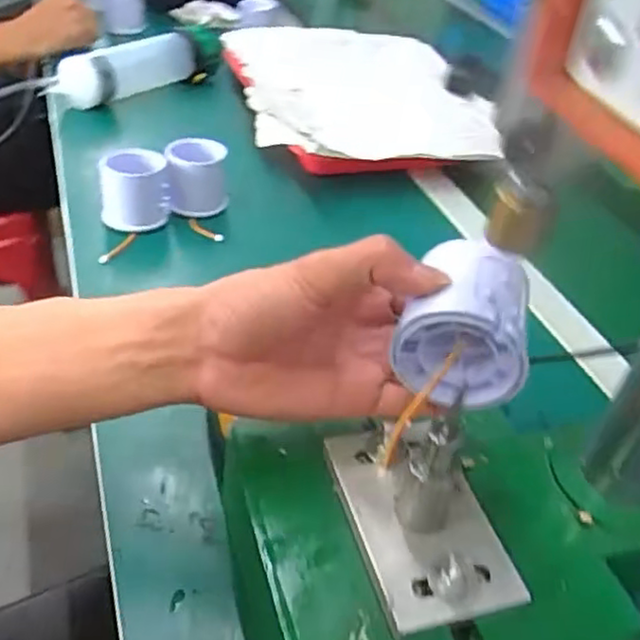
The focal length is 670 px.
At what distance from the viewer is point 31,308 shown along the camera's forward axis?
1.042 ft

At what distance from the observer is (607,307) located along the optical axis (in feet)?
1.989

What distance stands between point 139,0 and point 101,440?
2.700 feet

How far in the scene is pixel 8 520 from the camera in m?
1.076

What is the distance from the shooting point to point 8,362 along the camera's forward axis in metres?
0.302

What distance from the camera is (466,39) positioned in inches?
61.66

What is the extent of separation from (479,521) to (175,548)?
6.38 inches

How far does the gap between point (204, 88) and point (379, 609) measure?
0.685 metres

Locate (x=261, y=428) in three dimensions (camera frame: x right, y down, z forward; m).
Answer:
(-0.030, 0.056, 0.349)

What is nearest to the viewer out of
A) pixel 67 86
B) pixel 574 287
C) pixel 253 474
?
pixel 253 474

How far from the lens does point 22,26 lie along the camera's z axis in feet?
2.734

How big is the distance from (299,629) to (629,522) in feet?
0.554

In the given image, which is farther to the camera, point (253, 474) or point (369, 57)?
point (369, 57)

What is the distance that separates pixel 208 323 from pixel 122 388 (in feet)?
0.168

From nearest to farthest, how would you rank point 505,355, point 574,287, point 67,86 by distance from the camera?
1. point 505,355
2. point 574,287
3. point 67,86

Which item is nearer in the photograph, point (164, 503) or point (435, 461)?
point (435, 461)

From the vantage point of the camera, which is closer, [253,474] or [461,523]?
[461,523]

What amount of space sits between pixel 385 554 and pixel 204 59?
2.260ft

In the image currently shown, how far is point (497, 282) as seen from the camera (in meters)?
0.275

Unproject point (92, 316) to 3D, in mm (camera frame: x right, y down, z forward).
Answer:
(-107, -2, 316)

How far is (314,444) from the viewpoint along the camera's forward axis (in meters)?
0.339

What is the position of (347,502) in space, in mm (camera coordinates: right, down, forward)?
(13, 84, 309)

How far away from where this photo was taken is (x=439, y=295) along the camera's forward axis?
0.881 feet
